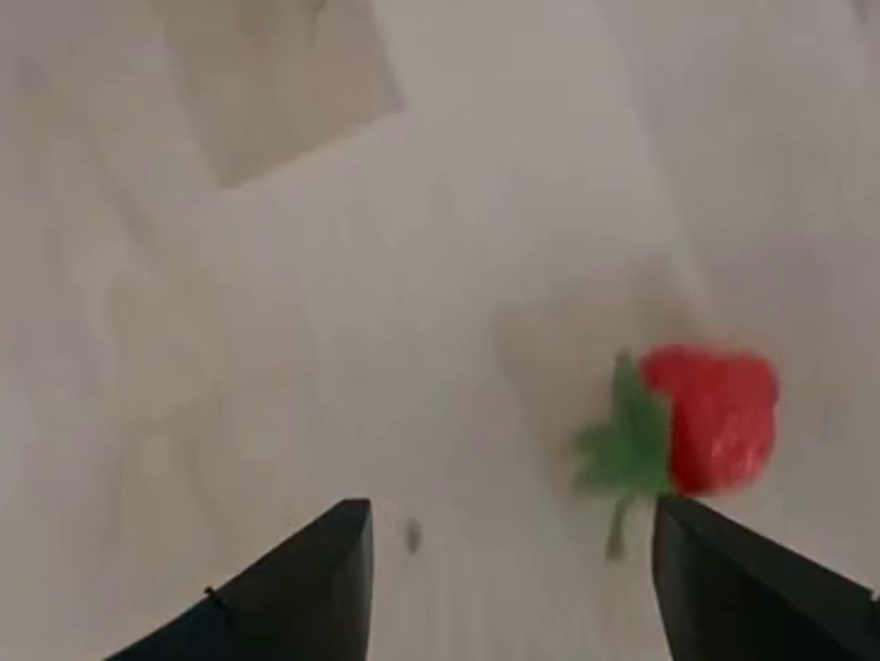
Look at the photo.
Input: If you want to line up with the green cap near <633, 441>, is it a left or a right move?
Output: I'd say right.
Input: What advance is still needed to bring the fingertips level with the green cap near <633, 441>?
Output: 6.2 centimeters ahead.
